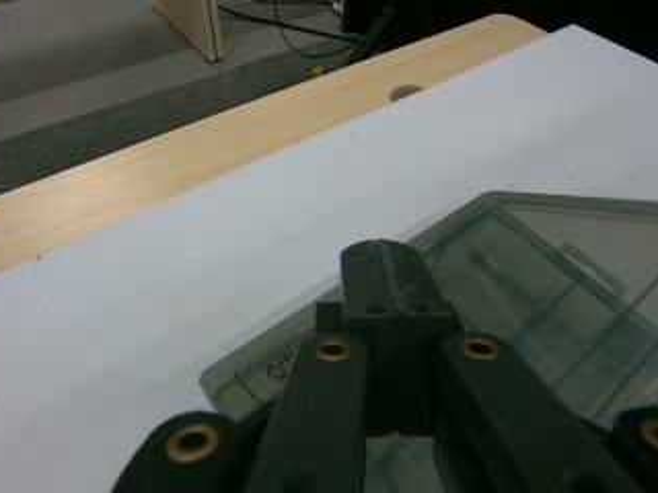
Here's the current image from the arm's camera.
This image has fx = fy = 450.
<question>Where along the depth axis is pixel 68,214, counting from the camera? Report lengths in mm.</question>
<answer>about 338 mm</answer>
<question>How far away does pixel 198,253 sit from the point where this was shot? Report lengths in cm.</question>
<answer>about 29.3 cm</answer>
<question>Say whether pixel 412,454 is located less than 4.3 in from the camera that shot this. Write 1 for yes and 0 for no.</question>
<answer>0</answer>
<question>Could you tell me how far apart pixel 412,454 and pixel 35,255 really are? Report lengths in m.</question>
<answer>about 0.283 m</answer>
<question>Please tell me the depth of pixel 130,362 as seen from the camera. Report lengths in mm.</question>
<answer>about 246 mm</answer>
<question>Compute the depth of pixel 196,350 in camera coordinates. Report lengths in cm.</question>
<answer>about 25.2 cm</answer>
